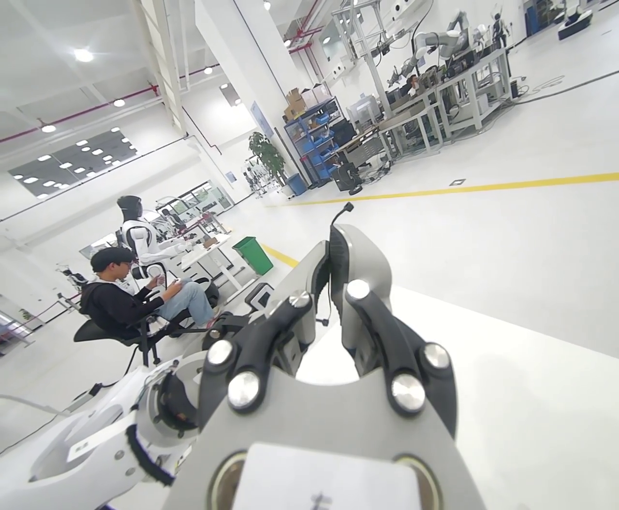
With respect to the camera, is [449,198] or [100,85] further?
[100,85]

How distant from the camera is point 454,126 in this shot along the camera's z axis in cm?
321.2

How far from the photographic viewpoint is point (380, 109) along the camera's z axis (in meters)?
3.98

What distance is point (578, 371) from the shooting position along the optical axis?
0.864 feet

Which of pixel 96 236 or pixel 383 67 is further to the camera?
pixel 96 236

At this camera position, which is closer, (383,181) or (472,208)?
(472,208)

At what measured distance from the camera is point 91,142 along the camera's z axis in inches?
217.26

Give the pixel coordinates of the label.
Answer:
[319, 478]

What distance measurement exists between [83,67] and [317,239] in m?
6.62

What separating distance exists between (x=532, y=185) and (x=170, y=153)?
785.4cm

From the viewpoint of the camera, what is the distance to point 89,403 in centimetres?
211.8

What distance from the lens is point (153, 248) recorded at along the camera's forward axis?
2.21 metres

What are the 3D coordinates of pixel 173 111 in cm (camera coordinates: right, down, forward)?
(-444.5, -364.7, 620.1)

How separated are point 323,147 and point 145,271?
418.3 centimetres

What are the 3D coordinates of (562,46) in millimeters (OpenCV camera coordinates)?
(4487, -3689, 4082)

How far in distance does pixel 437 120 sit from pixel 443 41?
984mm

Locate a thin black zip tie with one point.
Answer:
(346, 207)

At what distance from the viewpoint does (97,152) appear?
557.1 centimetres

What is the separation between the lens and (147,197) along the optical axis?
5.96 m
